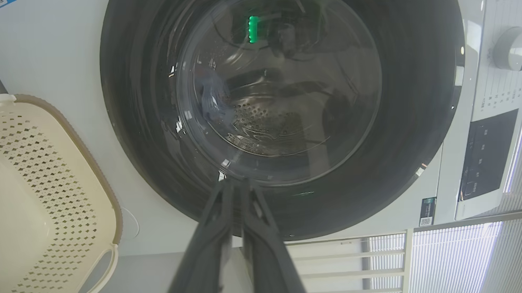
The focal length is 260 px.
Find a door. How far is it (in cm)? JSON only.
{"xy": [144, 60], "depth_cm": 34.9}
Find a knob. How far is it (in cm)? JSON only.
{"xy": [513, 48], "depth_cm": 31.5}
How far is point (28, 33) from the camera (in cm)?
37.0
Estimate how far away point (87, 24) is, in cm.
35.6
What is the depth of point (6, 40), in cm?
37.8
